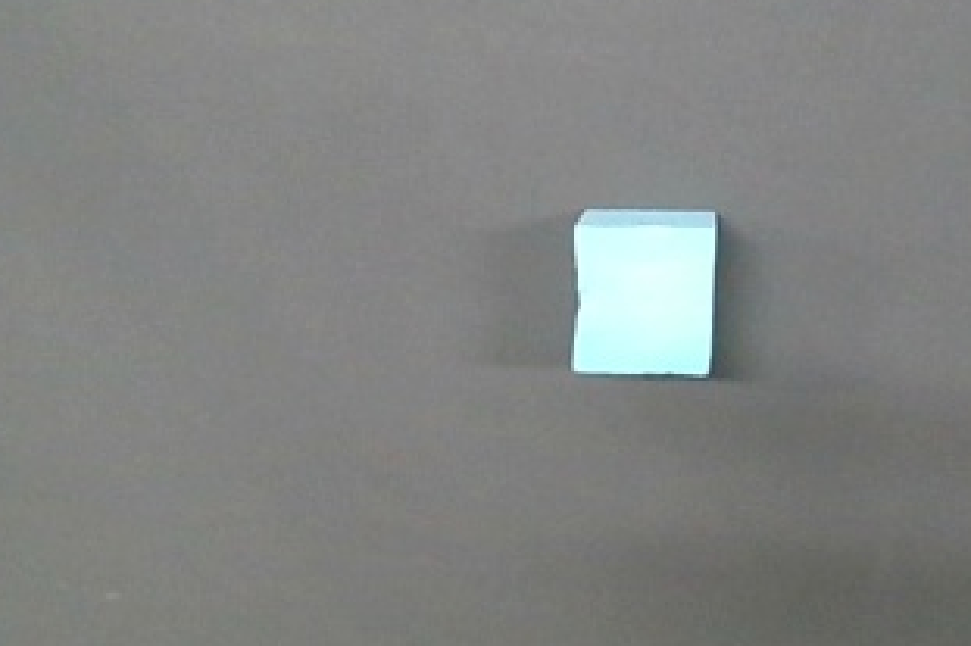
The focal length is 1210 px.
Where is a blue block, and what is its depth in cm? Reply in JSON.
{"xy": [644, 260], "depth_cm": 48.5}
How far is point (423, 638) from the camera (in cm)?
60.2
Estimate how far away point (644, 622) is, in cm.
59.1
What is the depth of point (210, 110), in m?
0.543
